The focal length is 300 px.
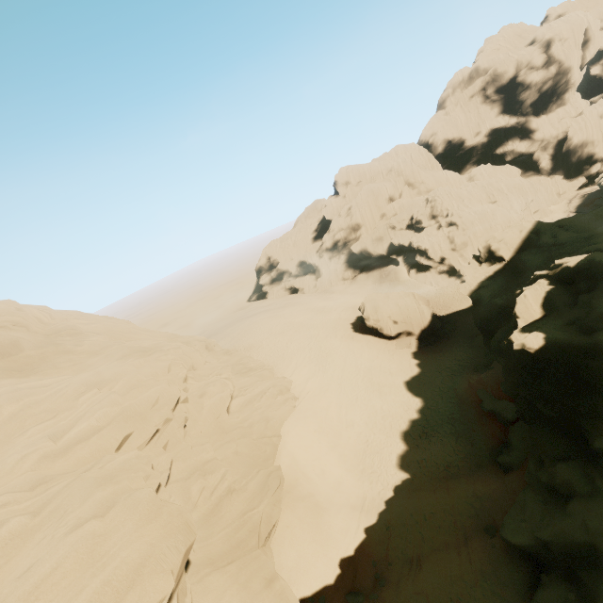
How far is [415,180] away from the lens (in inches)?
3022

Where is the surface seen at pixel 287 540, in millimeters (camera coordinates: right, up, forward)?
(-708, -12378, 15625)

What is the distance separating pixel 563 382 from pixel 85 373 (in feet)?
80.6

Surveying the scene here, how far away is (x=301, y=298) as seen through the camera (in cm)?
7450

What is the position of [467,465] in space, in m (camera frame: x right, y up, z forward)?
(11.36, -11.23, 20.59)

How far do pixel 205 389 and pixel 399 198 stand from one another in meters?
72.9

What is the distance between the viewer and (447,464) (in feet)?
69.6

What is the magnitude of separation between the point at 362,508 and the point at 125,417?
15181mm

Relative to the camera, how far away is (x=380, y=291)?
194ft

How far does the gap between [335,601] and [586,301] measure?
18413 mm

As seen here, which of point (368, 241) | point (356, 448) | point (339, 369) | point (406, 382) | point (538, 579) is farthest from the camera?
point (368, 241)

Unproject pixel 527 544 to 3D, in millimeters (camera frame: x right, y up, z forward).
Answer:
(9186, -9876, 12273)

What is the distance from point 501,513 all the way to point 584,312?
36.5ft

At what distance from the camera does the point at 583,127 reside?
234ft

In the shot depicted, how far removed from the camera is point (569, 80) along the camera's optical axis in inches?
2862

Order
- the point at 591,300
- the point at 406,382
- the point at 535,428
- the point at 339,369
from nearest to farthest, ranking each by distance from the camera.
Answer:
the point at 591,300 → the point at 535,428 → the point at 406,382 → the point at 339,369

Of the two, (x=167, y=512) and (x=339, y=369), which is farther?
(x=339, y=369)

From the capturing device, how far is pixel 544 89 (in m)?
74.1

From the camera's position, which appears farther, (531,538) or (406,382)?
(406,382)

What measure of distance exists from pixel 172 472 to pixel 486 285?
28661mm

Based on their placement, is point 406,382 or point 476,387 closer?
point 476,387

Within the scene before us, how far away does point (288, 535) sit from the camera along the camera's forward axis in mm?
15867

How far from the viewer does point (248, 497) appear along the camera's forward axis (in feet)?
52.1
